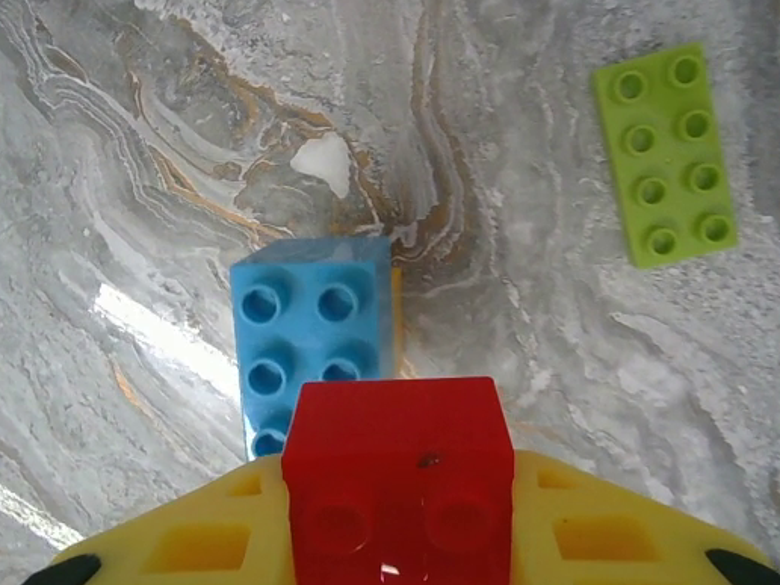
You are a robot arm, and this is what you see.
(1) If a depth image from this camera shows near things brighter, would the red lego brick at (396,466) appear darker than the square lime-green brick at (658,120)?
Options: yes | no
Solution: no
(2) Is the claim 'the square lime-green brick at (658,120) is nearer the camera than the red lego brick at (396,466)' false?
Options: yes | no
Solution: yes
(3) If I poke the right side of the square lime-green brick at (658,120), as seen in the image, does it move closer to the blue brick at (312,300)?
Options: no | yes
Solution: yes
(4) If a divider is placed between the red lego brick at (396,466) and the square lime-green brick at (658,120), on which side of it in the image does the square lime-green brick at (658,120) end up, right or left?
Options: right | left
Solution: right
